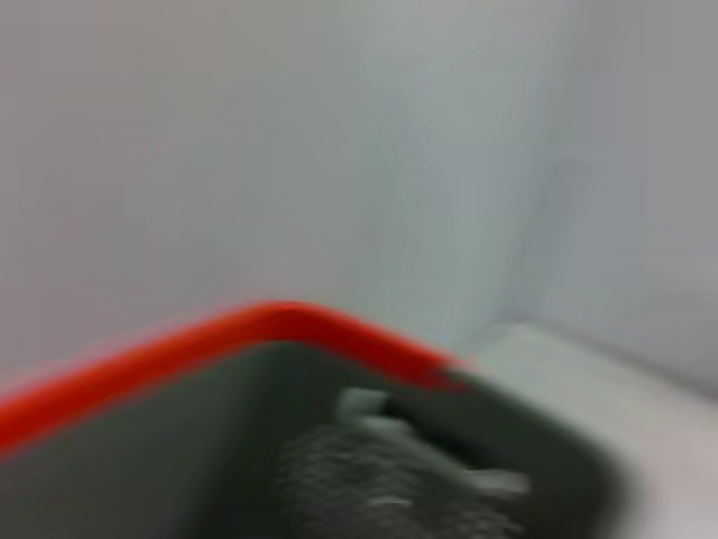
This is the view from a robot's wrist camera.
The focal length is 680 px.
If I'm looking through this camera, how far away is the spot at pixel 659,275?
roughly 76.7 cm
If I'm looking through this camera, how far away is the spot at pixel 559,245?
roughly 81.7 cm
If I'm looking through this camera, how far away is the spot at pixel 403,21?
roughly 42.3 cm
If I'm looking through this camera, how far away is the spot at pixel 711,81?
roughly 68.4 cm
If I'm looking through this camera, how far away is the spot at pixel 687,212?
roughly 73.2 cm
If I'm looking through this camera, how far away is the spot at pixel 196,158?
roughly 33.7 cm
